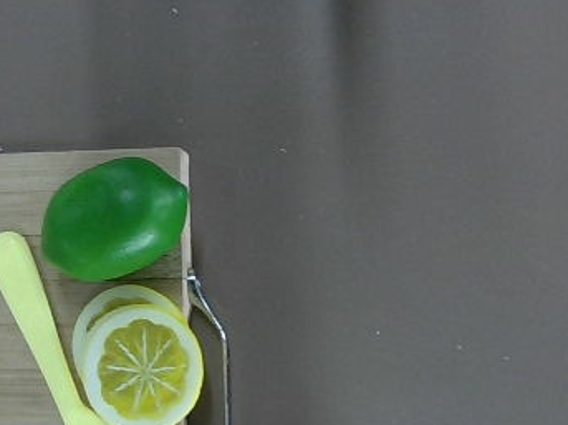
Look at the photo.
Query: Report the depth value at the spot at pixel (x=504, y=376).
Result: The depth is 14.6in.
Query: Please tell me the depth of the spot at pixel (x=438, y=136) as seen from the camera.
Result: The camera is 15.0in from the spot at pixel (x=438, y=136).
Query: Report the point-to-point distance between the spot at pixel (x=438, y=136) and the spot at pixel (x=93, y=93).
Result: Around 7.0in.
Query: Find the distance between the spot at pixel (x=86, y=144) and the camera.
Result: Maybe 15.5in.
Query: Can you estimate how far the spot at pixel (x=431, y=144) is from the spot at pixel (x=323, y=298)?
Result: Estimated: 3.6in.
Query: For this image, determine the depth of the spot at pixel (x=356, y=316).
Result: I'd say 14.9in.
